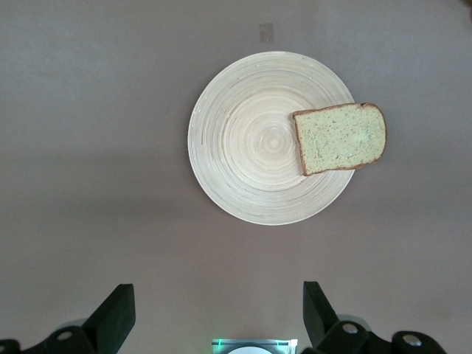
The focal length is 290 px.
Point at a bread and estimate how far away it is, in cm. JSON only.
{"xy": [341, 137], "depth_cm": 48.0}
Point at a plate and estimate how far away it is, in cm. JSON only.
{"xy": [251, 147], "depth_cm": 52.5}
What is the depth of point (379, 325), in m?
0.637
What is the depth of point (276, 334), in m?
0.641
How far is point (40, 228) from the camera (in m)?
0.568
